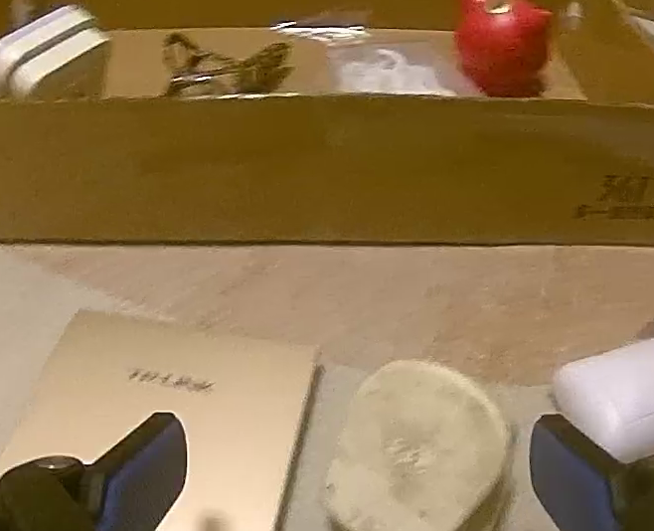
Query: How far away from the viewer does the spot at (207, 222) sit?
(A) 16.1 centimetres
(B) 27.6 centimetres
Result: (B) 27.6 centimetres
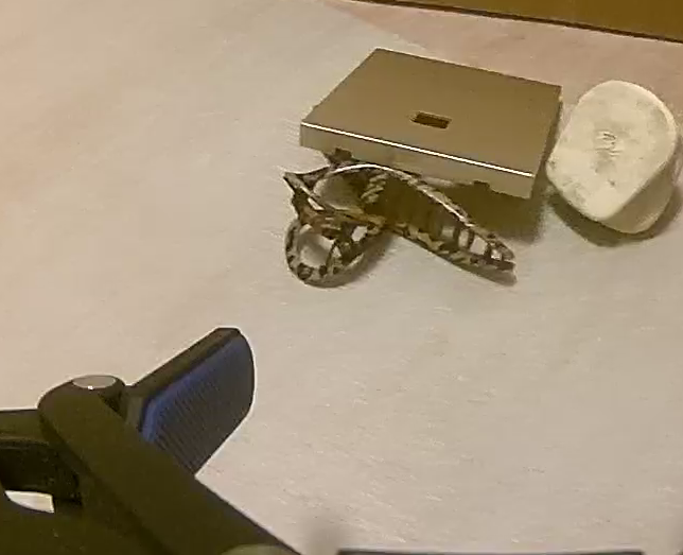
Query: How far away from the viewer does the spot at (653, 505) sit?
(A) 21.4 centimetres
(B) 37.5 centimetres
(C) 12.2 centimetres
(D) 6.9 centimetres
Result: (A) 21.4 centimetres
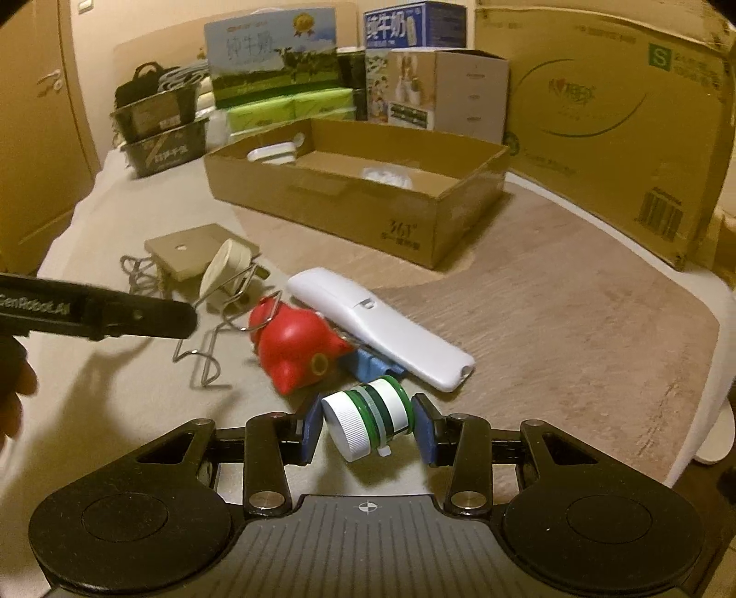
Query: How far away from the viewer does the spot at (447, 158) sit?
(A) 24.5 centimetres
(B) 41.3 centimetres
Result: (B) 41.3 centimetres
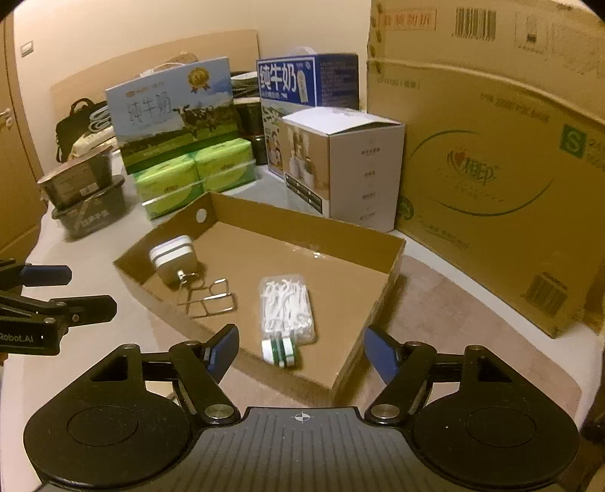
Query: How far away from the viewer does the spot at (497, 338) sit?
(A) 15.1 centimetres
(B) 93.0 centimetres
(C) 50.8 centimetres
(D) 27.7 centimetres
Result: (D) 27.7 centimetres
